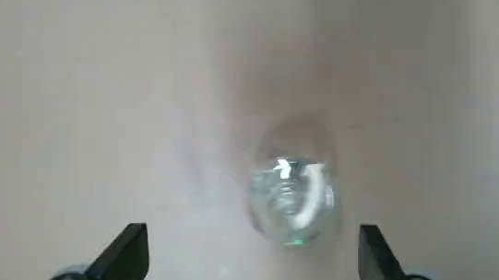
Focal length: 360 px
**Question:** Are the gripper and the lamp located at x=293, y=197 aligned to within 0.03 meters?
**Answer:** no

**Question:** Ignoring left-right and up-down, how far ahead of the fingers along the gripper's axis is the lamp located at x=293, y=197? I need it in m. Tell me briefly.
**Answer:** 0.184 meters from the fingertips.

